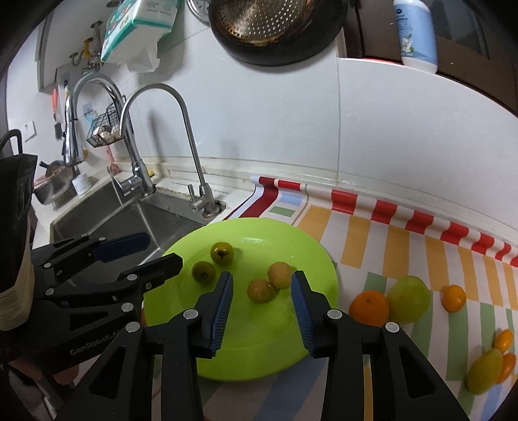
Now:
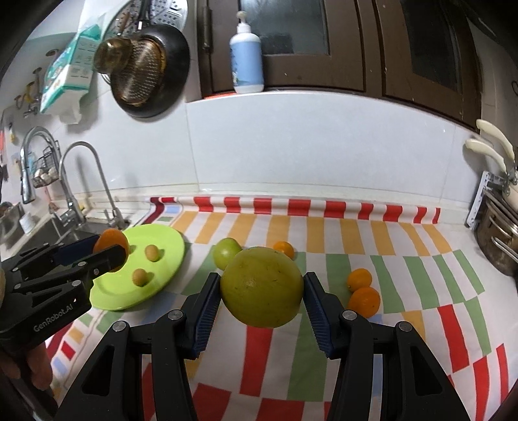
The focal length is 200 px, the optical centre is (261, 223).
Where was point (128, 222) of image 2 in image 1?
[220, 205]
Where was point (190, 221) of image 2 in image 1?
[324, 224]
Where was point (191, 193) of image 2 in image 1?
[324, 182]
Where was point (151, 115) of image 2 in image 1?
[279, 64]
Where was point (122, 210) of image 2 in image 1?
[212, 186]
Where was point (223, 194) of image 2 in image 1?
[372, 194]
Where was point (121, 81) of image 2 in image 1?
[231, 12]
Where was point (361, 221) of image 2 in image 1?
[497, 261]
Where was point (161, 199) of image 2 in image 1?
[277, 182]
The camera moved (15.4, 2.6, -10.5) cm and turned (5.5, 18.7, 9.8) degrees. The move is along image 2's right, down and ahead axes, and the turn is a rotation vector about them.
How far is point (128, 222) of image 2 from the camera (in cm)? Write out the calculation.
Same point in image 1: (220, 205)
Lens distortion: too large to triangulate
Estimated depth ≈ 45.4 cm
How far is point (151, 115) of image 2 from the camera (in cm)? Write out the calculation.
Same point in image 1: (279, 64)
Lens distortion: too large to triangulate
Estimated depth ≈ 34.8 cm
